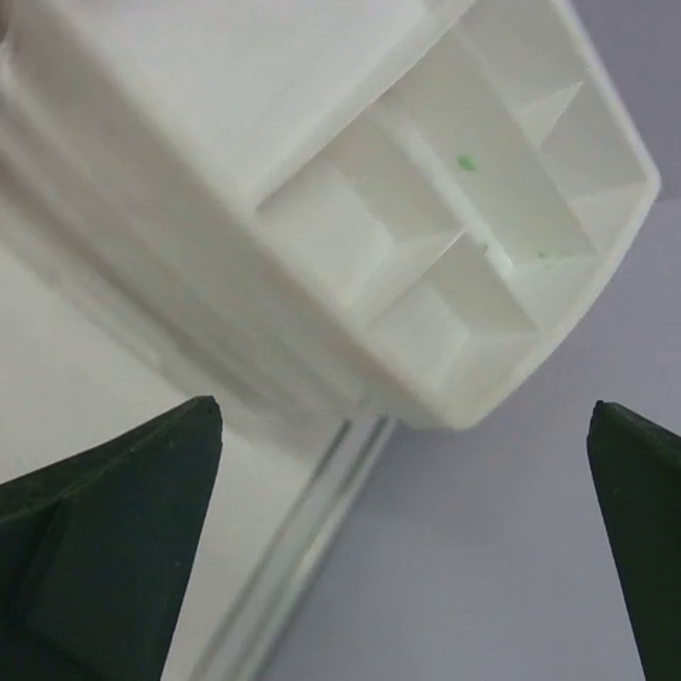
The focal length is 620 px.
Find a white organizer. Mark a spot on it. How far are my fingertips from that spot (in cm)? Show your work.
Where the fingertips would meet: pixel (402, 415), depth ≈ 14.9 cm
White organizer: pixel (342, 178), depth ≈ 30.4 cm
Forward = object depth - fingertip depth = 30.4 - 14.9 = 15.5 cm
Right of the fingertips ≈ -3.3 cm
Down from the fingertips ≈ -9.8 cm
Total distance = √(forward² + right² + down²) = √(15.5² + (-3.3)² + (-9.8)²) = 18.6 cm
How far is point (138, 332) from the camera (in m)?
0.404
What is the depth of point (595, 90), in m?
0.299
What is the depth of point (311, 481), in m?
0.492
